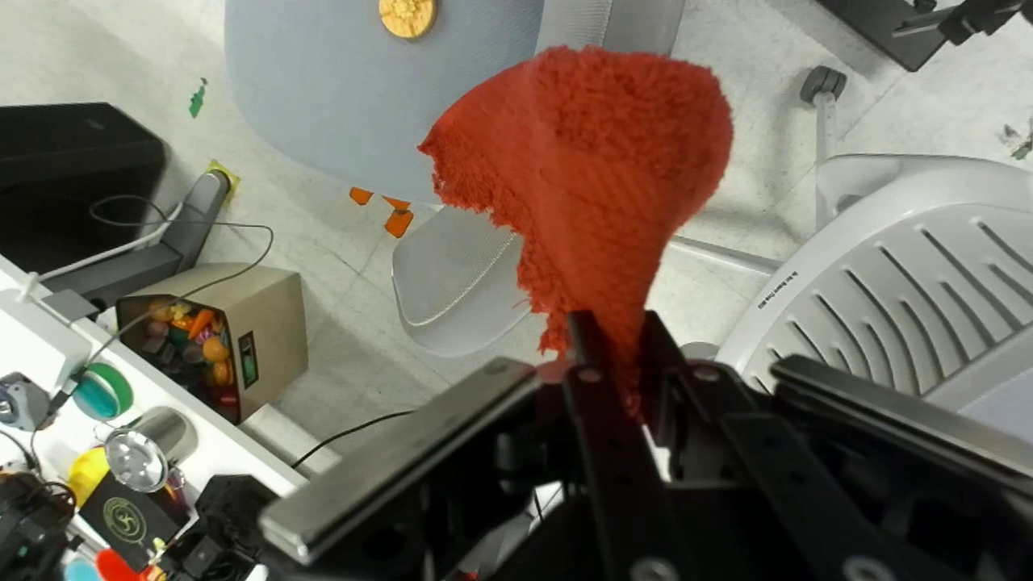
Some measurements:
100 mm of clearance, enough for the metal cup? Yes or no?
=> yes
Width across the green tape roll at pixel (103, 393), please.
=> The span of the green tape roll at pixel (103, 393) from edge to edge is 74 mm.
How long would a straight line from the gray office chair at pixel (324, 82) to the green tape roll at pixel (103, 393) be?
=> The distance of the gray office chair at pixel (324, 82) from the green tape roll at pixel (103, 393) is about 536 mm.
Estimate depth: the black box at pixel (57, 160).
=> Looking through the camera, the black box at pixel (57, 160) is about 1169 mm away.
